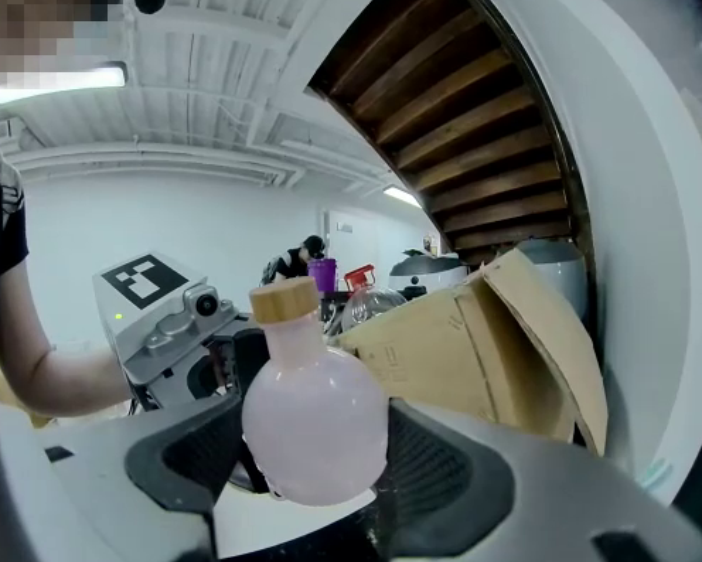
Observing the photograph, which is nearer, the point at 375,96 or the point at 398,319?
the point at 398,319

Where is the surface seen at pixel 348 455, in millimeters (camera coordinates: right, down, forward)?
(1, 68, 69)

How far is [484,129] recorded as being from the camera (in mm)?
1260

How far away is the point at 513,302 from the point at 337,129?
2256 mm

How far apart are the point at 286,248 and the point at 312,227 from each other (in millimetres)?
495

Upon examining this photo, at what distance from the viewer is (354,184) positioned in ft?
9.817

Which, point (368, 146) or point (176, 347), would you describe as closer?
point (176, 347)

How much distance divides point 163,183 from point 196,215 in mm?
568

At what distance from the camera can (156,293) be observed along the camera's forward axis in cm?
11.8

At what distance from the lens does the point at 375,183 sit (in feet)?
9.599

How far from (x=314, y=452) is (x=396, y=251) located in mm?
3887

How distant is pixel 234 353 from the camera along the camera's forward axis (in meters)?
0.151

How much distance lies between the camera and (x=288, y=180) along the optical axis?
2512 mm

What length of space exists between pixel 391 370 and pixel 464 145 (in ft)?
6.093

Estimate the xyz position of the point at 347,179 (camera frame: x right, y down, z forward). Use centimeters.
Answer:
(-2.7, -153.5, 308.0)

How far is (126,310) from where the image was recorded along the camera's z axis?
3.74 inches

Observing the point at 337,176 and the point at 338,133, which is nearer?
the point at 338,133

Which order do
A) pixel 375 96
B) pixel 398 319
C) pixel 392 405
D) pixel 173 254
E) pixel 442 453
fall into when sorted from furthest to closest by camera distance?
pixel 173 254
pixel 375 96
pixel 398 319
pixel 392 405
pixel 442 453

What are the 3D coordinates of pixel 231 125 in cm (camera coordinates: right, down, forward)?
(-120.1, -168.1, 177.1)

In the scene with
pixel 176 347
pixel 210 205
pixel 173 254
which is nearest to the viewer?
pixel 176 347

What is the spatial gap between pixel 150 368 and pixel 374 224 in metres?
3.632

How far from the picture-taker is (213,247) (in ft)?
6.860

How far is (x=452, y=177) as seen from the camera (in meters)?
1.718
